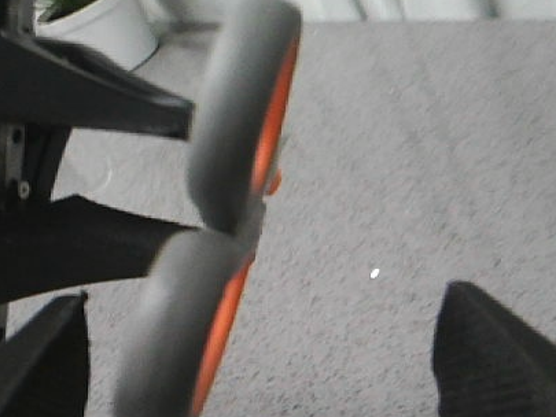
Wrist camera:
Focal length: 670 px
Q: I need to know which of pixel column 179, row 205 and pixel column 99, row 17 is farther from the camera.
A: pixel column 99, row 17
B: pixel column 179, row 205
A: A
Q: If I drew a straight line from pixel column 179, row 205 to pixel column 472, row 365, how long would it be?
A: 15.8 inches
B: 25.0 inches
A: B
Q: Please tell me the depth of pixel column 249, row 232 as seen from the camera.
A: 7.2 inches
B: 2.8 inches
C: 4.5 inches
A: C
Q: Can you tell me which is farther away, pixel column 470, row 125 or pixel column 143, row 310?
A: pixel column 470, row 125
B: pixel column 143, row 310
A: A
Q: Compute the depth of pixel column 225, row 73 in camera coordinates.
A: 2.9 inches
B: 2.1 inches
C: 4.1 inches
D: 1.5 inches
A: C
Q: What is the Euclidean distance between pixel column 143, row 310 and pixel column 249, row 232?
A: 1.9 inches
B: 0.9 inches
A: B
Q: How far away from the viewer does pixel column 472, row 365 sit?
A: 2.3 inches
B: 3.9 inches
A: B
